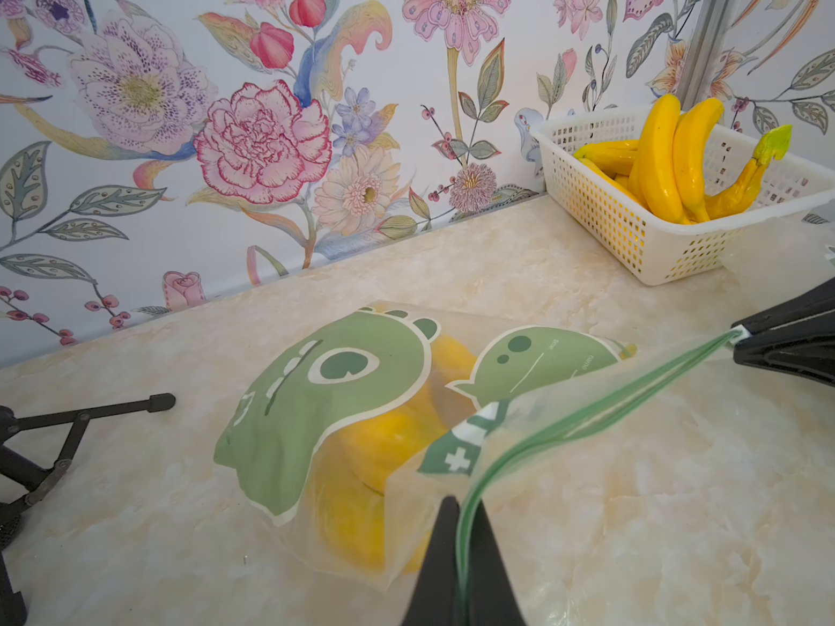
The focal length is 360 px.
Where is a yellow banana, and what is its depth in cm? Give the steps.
Pixel: (698, 122)
Edges: (687, 209), (701, 102)
Apparent span = √((701 − 687)² + (209 − 102)²) = 108 px
True span ≈ 13.9 cm
Distance = focal length × true span / apparent span = 360 × 13.9 / 108 = 46.3 cm
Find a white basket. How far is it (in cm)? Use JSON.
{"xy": [666, 251], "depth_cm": 40.0}
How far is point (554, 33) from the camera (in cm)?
52.8
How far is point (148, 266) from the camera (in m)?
0.459
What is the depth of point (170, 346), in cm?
42.7
